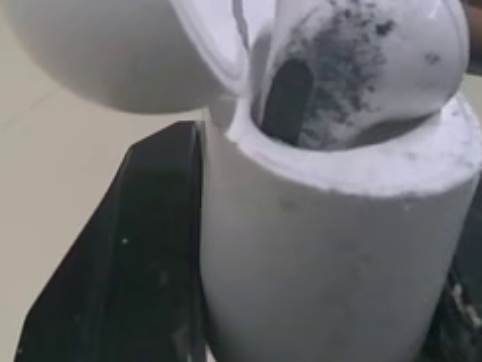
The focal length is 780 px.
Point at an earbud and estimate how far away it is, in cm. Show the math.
Pixel: (370, 36)
Opposite edges: (271, 30), (466, 65)
Size in the image = sqrt((466 - 271)^2 + (65 - 30)^2) = 198 px
True size ≈ 1.5 cm
Depth = focal length * true size / size in the image = 780 * 1.5 / 198 = 5.9 cm
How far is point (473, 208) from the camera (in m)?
0.07
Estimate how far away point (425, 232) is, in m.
0.06
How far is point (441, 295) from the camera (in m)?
0.07
